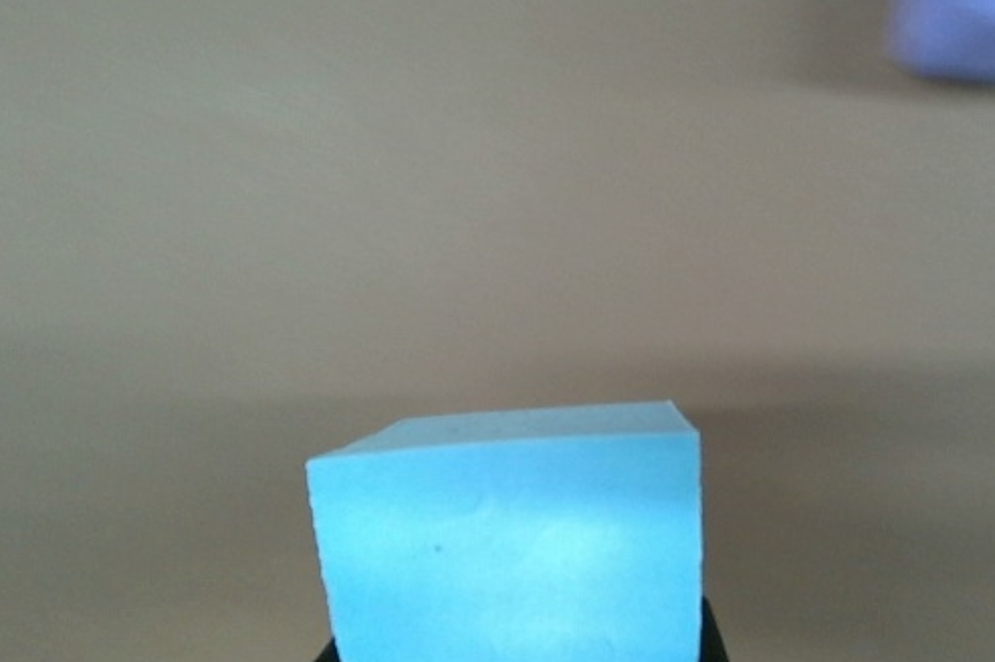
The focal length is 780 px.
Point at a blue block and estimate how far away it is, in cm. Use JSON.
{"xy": [509, 554], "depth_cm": 11.9}
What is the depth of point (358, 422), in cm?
29.1
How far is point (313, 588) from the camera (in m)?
0.300
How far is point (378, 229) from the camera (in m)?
0.283
